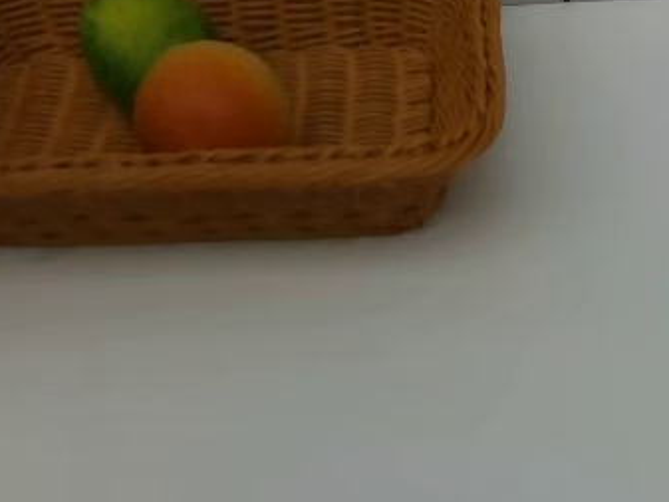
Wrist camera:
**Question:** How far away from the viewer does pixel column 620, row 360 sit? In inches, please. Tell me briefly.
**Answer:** Roughly 19.1 inches from the viewpoint.

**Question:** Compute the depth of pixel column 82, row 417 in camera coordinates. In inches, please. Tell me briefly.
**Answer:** 19.4 inches from the camera.

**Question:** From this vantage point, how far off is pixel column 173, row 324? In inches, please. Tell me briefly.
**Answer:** Maybe 20.7 inches.

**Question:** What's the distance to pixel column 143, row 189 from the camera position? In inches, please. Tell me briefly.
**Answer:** Somewhere near 19.8 inches.

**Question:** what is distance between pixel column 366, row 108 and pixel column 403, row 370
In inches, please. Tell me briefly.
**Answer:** Roughly 6.7 inches in a straight line.

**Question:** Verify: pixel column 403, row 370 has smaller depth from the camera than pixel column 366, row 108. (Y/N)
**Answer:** Y

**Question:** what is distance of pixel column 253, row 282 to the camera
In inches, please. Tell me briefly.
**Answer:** Maybe 21.2 inches.

